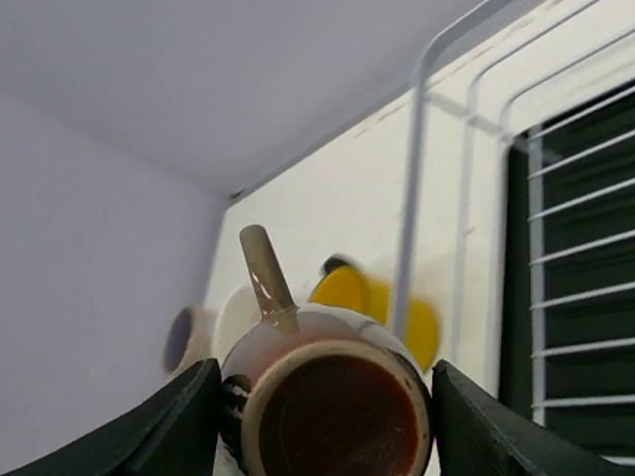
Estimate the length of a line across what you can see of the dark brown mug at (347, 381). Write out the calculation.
Real size ≈ 4.3 cm
Edges: (223, 378), (423, 383)
Size in the image = √((423 - 223)² + (383 - 378)²) = 200 px
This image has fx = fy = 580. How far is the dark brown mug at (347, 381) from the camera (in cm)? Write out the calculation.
Distance = focal length · real size / size in the image = 580 · 4.3 / 200 = 12.5 cm
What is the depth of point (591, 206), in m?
0.341
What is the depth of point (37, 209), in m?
0.861
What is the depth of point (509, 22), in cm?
54.1
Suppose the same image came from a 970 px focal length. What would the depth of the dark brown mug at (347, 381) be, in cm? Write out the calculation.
Distance = focal length · real size / size in the image = 970 · 4.3 / 200 = 20.9 cm
